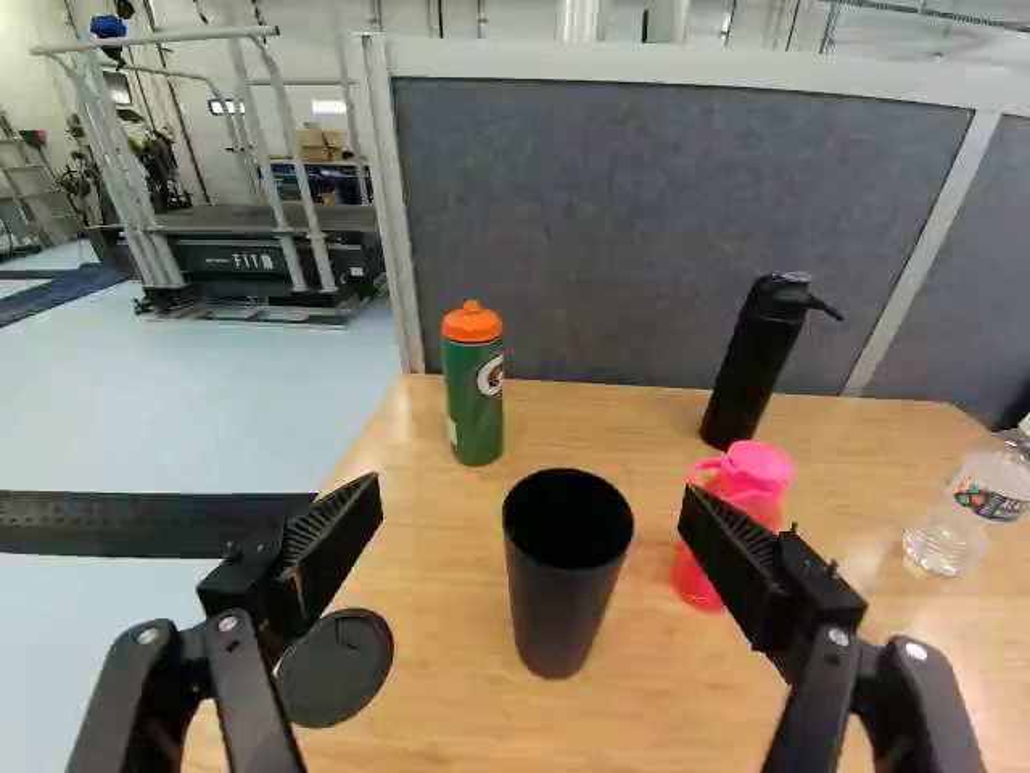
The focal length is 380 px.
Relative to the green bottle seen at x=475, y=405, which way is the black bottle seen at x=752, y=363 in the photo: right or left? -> right
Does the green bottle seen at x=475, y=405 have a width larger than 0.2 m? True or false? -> False
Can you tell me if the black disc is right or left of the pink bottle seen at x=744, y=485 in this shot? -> left
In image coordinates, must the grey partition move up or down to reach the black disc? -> down
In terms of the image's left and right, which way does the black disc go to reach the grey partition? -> right
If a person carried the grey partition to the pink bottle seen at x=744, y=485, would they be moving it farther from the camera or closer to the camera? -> closer
